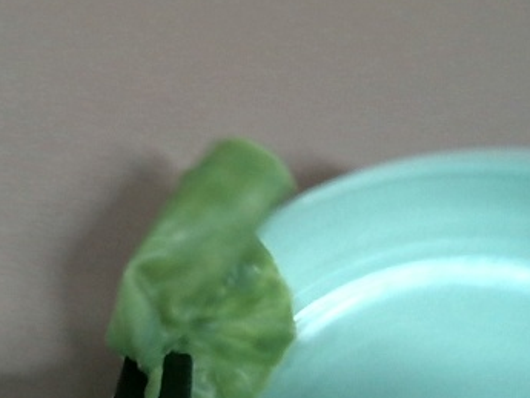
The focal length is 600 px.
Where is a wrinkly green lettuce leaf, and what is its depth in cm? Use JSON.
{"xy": [202, 289], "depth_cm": 15.2}
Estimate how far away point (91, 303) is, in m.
0.17
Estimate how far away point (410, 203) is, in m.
0.20
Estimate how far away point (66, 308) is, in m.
0.16
